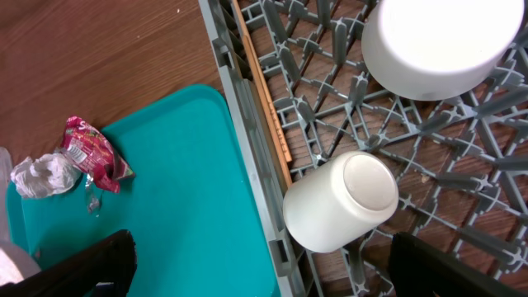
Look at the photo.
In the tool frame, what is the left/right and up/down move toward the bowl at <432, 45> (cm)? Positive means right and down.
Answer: [13.1, -5.7]
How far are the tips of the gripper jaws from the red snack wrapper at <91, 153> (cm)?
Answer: 37.2
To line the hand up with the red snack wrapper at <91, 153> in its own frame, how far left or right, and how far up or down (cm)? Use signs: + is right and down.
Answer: [-24.3, 9.3]
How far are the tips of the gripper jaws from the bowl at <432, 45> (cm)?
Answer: 20.6
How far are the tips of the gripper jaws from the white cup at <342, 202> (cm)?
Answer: 11.1
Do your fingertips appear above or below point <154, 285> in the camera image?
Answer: above
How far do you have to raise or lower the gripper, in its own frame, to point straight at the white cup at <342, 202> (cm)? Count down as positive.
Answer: 4.3
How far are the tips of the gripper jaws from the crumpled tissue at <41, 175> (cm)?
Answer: 42.8
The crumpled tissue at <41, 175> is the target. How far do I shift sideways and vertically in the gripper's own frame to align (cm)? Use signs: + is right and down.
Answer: [-31.9, 12.4]
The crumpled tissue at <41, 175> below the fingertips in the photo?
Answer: no
